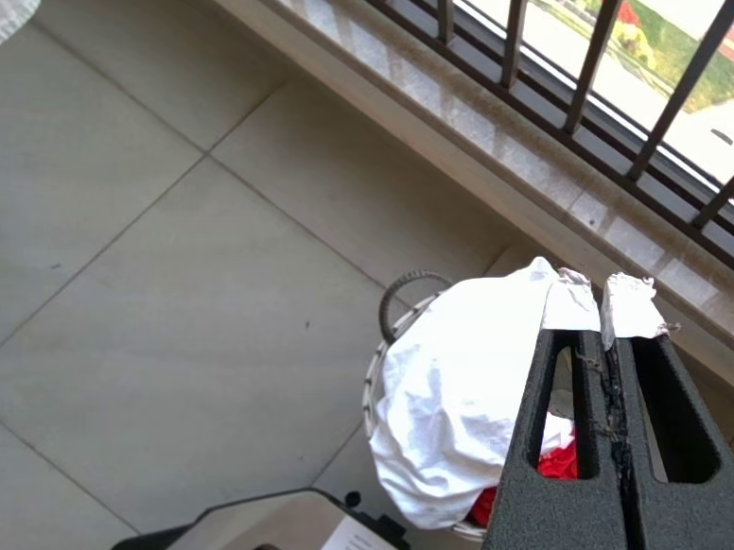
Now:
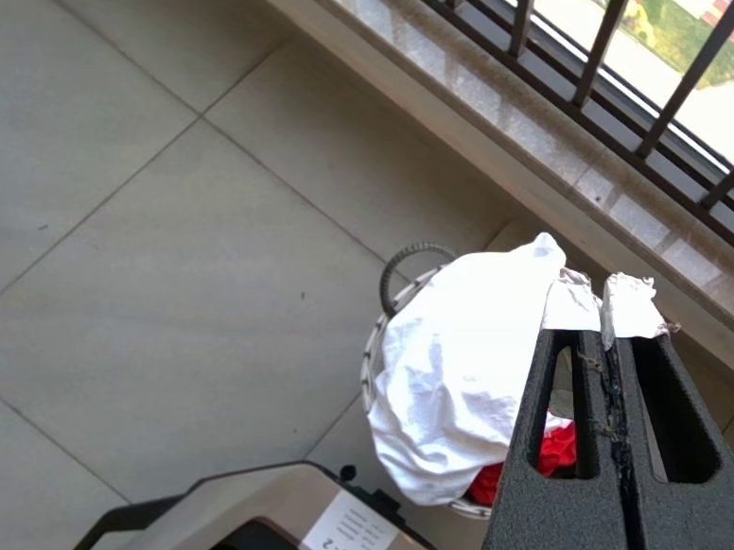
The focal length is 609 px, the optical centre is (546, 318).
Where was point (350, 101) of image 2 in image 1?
[350, 134]
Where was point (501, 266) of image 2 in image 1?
[498, 290]
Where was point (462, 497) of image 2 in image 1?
[463, 520]
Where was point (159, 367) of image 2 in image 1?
[167, 398]
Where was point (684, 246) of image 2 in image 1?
[678, 265]
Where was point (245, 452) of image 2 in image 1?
[252, 481]
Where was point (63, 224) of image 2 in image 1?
[75, 262]
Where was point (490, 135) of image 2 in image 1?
[485, 164]
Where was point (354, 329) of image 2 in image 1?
[356, 356]
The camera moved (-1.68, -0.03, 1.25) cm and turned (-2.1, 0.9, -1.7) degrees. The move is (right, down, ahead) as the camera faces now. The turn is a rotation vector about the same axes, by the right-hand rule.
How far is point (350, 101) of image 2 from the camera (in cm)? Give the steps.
Match in image 1: (350, 134)
Lens distortion: small
With the camera's turn undone = (350, 134) rotated by (2.1, -0.9, 1.7) degrees = (343, 102)
Disparity in x = 343 - 350 = -7 px, too small to triangulate
Depth ≈ 105.2 cm
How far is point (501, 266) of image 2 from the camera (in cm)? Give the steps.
Match in image 1: (498, 290)
Lens distortion: small
With the camera's turn undone = (498, 290) rotated by (2.1, -0.9, 1.7) degrees = (489, 266)
Disparity in x = 489 - 501 = -12 px
Pixels from centre = 489 - 546 = -57 px
Depth = (focal length × move right - pixels from centre × move ahead) / disparity = (609 × (-1.68) - (-57) × 1.25) / (-12) = (-1023.12 - (-71.25)) / (-12) = -951.87 / (-12) = 79.3 cm
